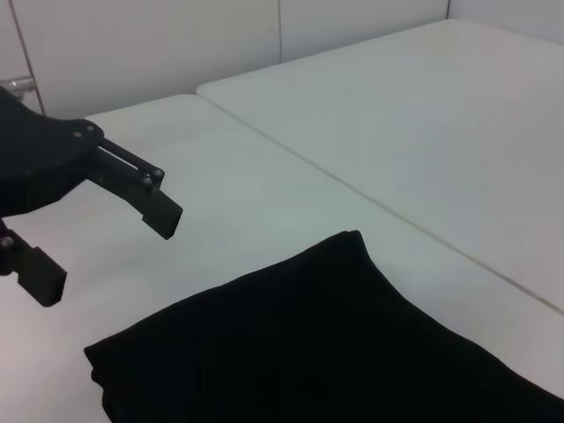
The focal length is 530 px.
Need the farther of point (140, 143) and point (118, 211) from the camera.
Point (140, 143)
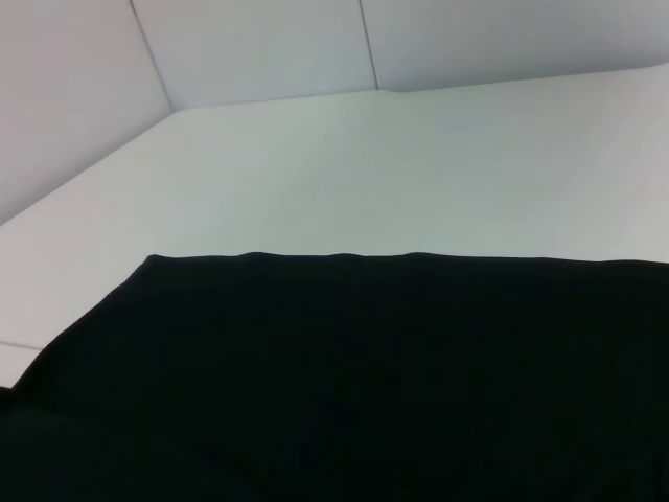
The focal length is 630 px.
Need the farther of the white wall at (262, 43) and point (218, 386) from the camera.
The white wall at (262, 43)
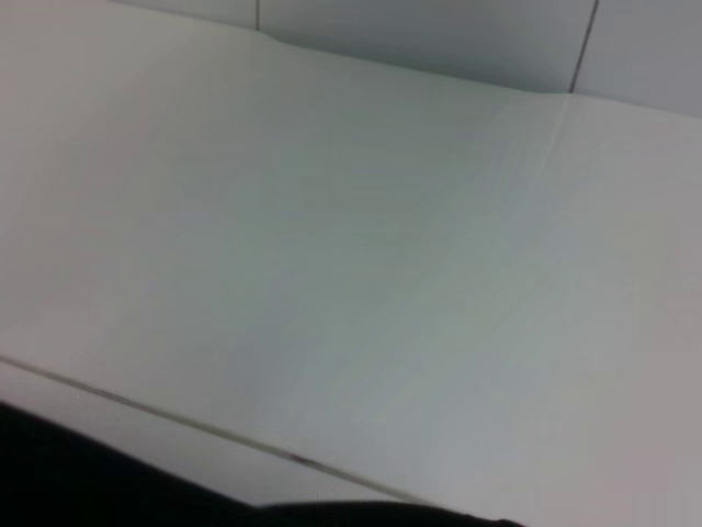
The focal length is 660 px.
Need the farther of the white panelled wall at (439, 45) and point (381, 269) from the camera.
The white panelled wall at (439, 45)
